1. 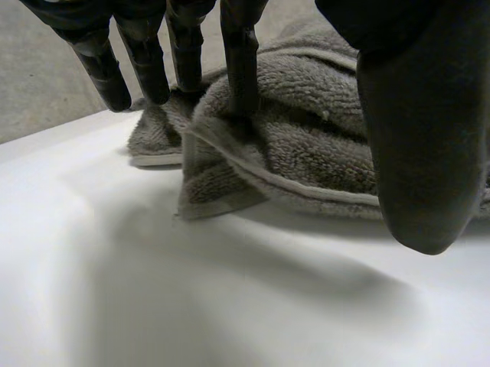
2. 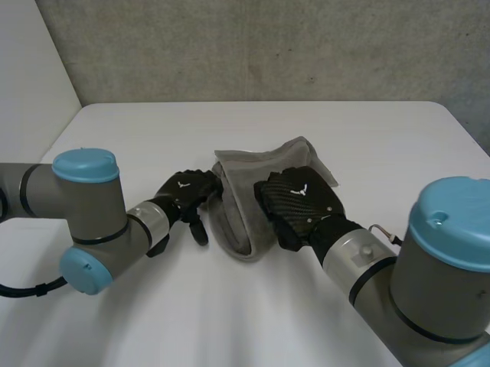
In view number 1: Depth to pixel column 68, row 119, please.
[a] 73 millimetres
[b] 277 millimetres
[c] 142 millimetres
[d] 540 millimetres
[d]
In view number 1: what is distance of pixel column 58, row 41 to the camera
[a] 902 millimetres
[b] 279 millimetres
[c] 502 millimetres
[c]
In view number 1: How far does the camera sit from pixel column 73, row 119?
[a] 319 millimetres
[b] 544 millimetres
[b]
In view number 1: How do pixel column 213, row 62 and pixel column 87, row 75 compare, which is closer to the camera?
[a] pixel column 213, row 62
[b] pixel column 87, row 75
[b]
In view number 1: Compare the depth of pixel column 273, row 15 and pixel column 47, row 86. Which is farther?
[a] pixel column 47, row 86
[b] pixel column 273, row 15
[b]
